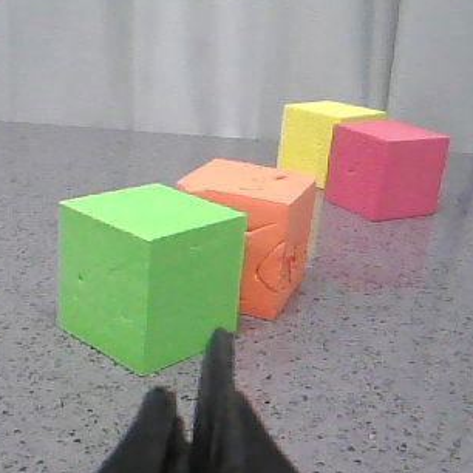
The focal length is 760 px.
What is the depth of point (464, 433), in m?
0.297
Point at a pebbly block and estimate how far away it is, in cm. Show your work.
Position in the image: (385, 163)
Opposite edges: (329, 161), (441, 180)
Size in pixels = √((441 − 329)² + (180 − 161)²) = 114 px
Physical size ≈ 8.2 cm
Depth = focal length × physical size / size in pixels = 760 × 8.2 / 114 = 54.7 cm
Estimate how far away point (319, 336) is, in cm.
36.6
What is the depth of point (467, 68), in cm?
75.5
